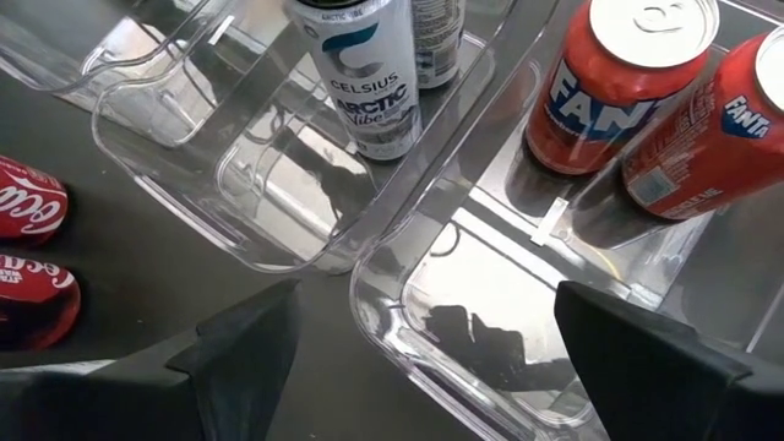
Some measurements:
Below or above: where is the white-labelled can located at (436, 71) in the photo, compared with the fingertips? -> above
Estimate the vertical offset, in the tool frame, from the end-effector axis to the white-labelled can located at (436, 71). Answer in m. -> 0.057 meters up
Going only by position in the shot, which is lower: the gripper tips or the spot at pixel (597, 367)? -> the spot at pixel (597, 367)
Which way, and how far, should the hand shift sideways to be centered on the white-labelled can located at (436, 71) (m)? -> 0.022 meters to the right
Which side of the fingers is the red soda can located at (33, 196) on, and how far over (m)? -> 0.289 meters to the left
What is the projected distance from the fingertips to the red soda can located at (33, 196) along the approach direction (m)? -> 0.194 meters
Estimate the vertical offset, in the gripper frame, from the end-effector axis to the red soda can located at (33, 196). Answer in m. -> 0.032 meters down
